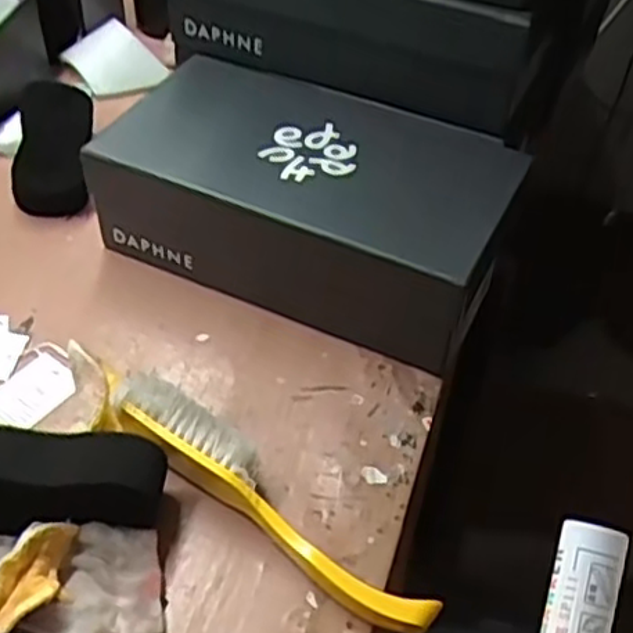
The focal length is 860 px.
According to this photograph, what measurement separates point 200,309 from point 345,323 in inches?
4.38

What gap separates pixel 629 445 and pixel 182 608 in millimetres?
692

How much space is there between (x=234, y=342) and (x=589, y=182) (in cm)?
62.6

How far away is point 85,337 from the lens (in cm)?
61.7

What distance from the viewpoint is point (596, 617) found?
19.3 centimetres

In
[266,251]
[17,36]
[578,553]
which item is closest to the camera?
[578,553]

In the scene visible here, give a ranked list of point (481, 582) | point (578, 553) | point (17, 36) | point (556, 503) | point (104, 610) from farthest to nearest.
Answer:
point (481, 582) > point (556, 503) > point (17, 36) > point (104, 610) > point (578, 553)

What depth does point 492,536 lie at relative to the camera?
1.147 meters

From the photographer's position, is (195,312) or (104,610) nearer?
(104,610)

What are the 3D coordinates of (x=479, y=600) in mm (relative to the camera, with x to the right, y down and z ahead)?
(236, 409, 1230)

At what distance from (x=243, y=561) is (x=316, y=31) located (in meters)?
0.382

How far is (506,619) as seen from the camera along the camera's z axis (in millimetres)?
1195

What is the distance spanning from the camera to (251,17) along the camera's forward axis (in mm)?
651

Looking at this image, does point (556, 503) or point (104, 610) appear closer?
point (104, 610)

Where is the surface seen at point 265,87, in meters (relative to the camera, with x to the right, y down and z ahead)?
(-0.039, -0.175, 0.658)

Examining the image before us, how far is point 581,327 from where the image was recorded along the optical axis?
1290mm

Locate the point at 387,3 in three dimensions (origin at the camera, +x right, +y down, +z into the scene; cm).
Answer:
(4.9, -22.0, 60.5)

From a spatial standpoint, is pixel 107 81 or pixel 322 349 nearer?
pixel 322 349

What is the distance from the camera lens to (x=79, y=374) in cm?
55.5

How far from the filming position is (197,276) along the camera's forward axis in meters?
0.650

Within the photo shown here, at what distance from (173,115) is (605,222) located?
2.205 feet

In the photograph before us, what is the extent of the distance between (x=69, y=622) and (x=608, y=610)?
354mm

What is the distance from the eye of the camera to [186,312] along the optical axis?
0.635m
